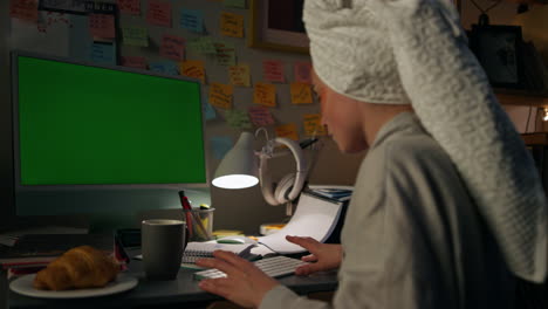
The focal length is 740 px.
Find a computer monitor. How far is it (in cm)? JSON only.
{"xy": [103, 137], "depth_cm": 173.6}
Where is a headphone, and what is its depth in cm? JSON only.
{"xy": [288, 180], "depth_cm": 200.8}
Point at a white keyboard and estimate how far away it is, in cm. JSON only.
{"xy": [262, 265], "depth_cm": 151.3}
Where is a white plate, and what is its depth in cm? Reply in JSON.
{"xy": [72, 294], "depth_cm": 124.0}
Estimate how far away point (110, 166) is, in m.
1.739
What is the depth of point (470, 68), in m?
1.155
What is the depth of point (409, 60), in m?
1.157
